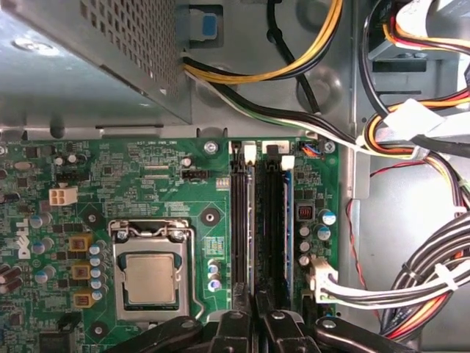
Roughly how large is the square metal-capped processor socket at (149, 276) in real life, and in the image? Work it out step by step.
True span ≈ 3.2 cm
Endpoints: (149, 254), (150, 304)
Span in pixels = √((150 - 149)² + (304 - 254)²) = 50 px
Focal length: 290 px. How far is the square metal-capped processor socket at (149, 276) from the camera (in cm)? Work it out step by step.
Depth = focal length × true span / span in pixels = 290 × 3.2 / 50 = 18.6 cm
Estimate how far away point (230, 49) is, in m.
0.185
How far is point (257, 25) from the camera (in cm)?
18.4
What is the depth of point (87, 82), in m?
0.076
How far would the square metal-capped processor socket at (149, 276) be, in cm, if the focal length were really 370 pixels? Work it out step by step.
Depth = focal length × true span / span in pixels = 370 × 3.2 / 50 = 23.7 cm
